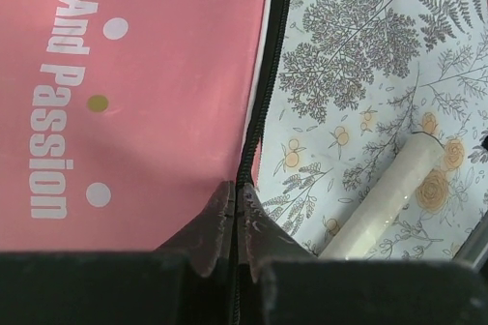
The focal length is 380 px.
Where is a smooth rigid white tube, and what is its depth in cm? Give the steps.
Position in the image: (422, 151)
Edges: (369, 191), (398, 214)
Span in pixels = √((398 - 369)² + (214 - 191)²) = 37 px
Real span ≈ 2.6 cm
Distance = focal length × real span / span in pixels = 380 × 2.6 / 37 = 26.7 cm
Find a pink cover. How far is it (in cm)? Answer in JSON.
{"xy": [87, 180], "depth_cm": 15.8}
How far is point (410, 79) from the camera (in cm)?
31.8
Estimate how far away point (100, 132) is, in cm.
16.2
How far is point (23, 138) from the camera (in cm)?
17.3
